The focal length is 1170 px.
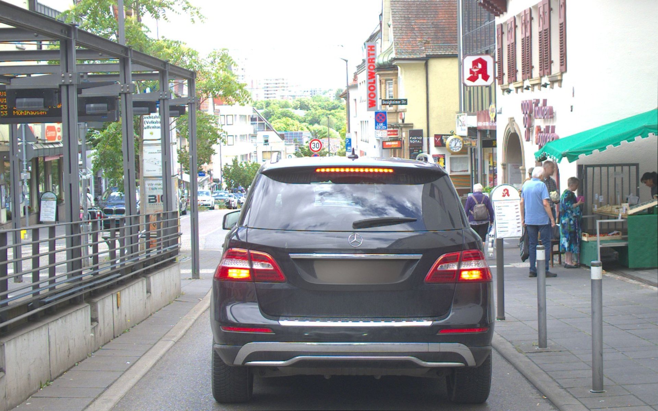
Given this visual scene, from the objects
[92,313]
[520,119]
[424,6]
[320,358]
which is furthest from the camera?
[424,6]

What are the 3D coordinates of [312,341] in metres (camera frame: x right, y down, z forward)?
(-0.09, 0.86, 7.28)

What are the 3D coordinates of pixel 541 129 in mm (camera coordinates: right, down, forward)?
(4671, -1544, 25561)

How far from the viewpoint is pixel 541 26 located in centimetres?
2516

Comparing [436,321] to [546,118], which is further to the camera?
[546,118]

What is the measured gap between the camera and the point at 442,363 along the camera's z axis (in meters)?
7.30

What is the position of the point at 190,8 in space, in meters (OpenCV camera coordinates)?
(-2.74, -3.86, 23.66)

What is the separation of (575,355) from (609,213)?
10388mm

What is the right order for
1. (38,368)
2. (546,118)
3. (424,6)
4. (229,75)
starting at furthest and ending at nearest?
(424,6) → (546,118) → (229,75) → (38,368)

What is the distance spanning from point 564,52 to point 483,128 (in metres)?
29.7

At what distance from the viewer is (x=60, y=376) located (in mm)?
8923

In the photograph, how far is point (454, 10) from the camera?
191 ft

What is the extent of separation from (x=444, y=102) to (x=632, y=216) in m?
38.2

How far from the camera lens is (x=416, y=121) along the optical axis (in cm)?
5692

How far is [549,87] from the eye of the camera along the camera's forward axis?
24.5 metres

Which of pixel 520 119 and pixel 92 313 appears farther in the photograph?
pixel 520 119

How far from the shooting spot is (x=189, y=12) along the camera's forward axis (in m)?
25.3

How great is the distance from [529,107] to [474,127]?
72.6 feet

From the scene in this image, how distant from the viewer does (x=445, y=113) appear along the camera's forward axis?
187 feet

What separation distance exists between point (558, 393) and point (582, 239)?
1166cm

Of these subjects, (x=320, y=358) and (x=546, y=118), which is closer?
(x=320, y=358)

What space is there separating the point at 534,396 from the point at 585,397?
0.46 m

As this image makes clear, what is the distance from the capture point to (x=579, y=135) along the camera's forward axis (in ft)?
71.6
